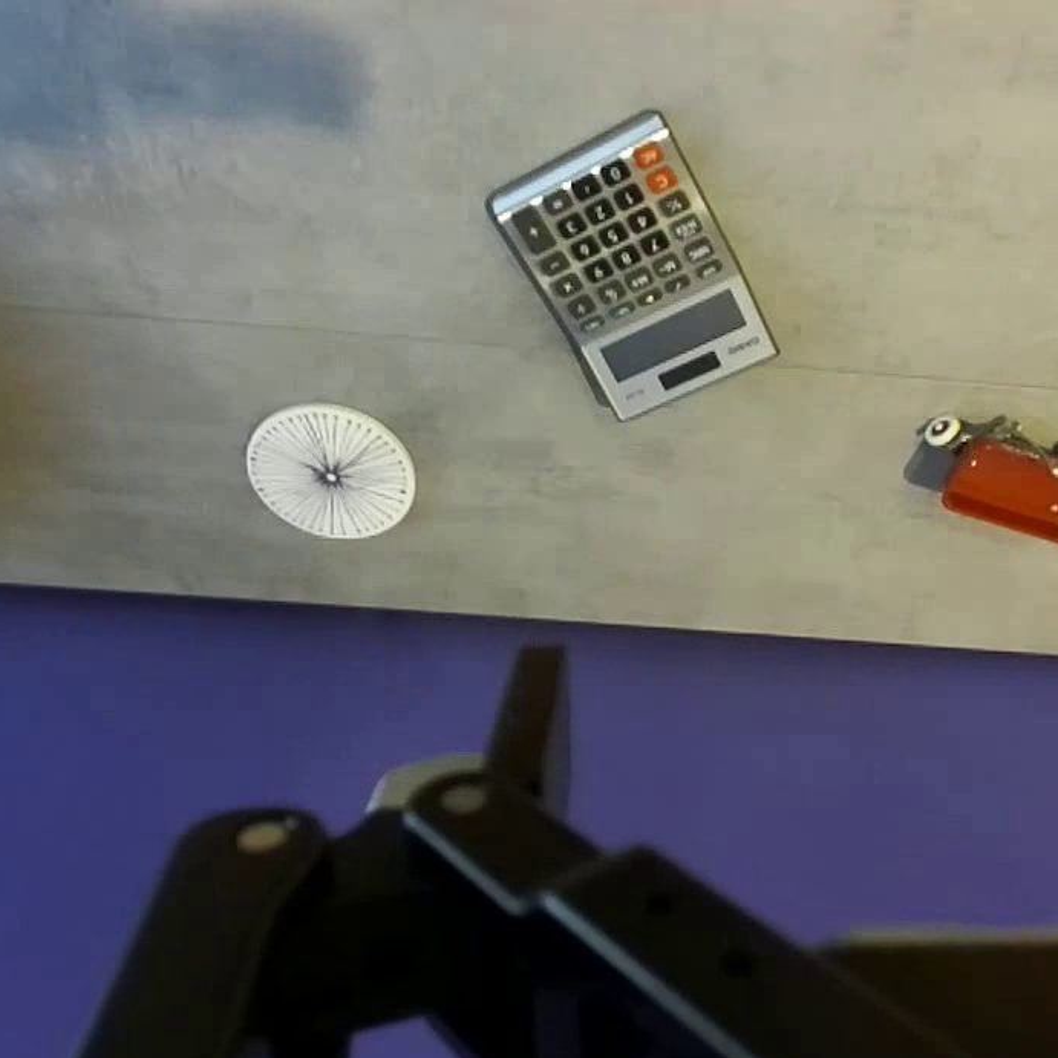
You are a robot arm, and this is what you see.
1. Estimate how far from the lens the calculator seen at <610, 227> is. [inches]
22.9 in.
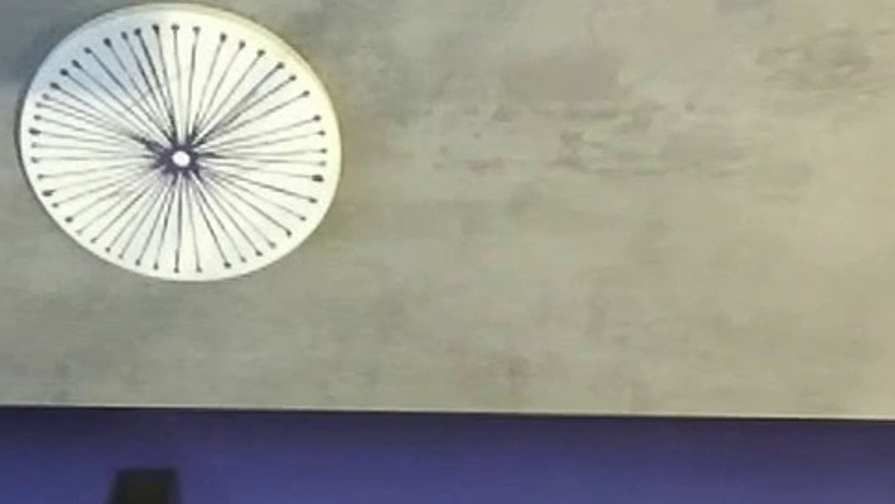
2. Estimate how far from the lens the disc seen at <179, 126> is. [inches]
17.0 in.
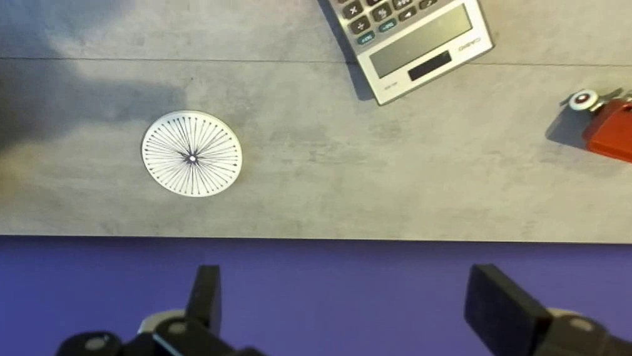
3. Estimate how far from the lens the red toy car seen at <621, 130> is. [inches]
16.4 in.
